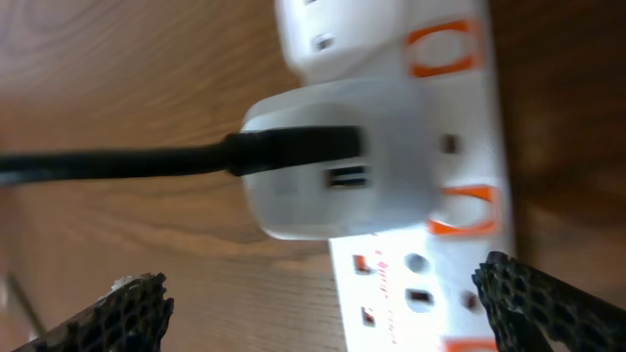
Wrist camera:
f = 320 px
What vertical jog, in the end effector's frame, puts the fingertips in line with the white plug near column 368, row 194? up by 30 millimetres
From the fingertips, how far forward (along the gripper axis) is the white plug near column 368, row 194? roughly 5 millimetres
Do we move right or left to line up with the white plug near column 368, row 194? right
